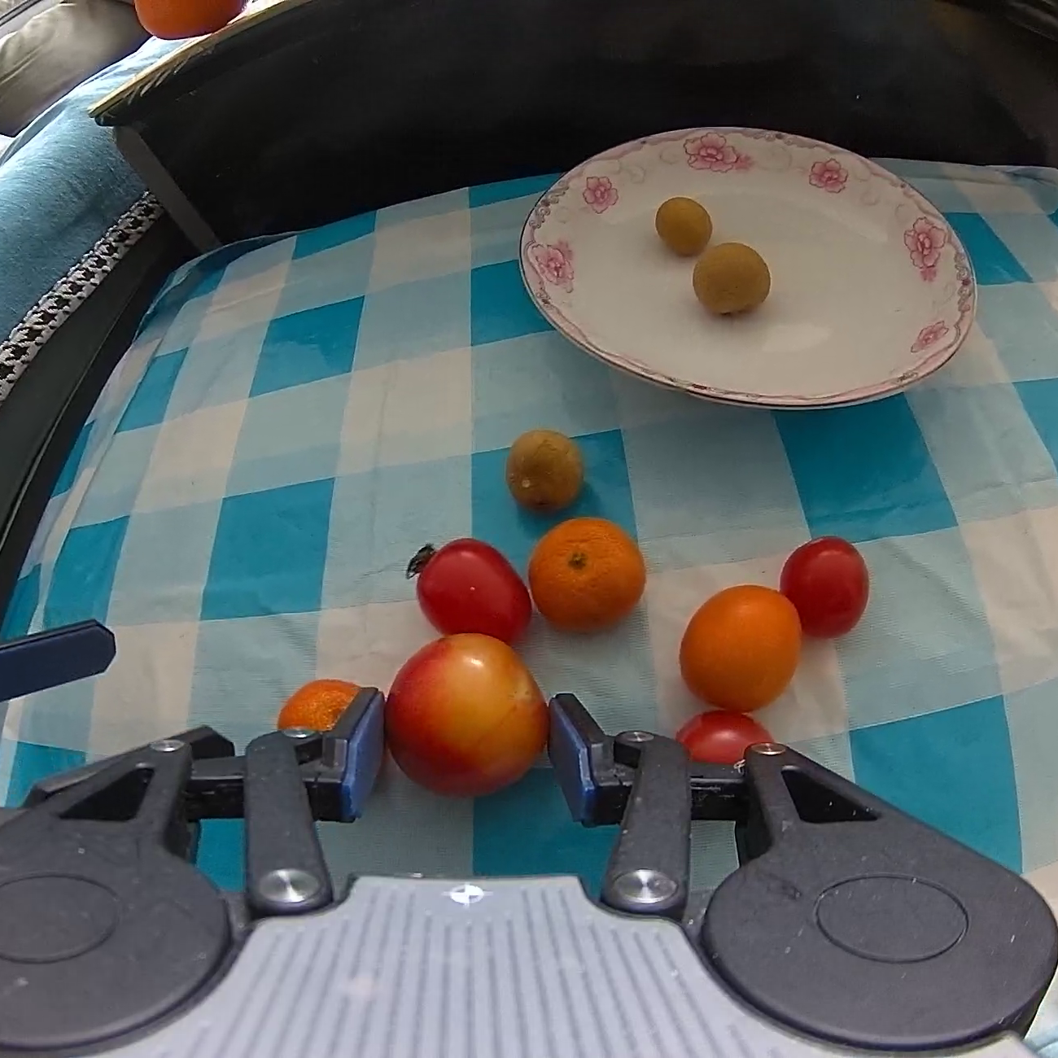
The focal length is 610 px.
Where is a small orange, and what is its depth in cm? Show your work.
Position in the image: (583, 570)
Opposite edges: (532, 597), (640, 551)
Apparent size = √((640 - 532)² + (597 - 551)²) = 117 px
Actual size ≈ 3.3 cm
Depth = focal length × actual size / apparent size = 610 × 3.3 / 117 = 17.2 cm
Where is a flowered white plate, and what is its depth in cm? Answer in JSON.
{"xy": [868, 306], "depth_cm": 18.3}
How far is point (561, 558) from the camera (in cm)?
16.8
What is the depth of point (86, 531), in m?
0.271
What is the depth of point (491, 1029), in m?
0.039
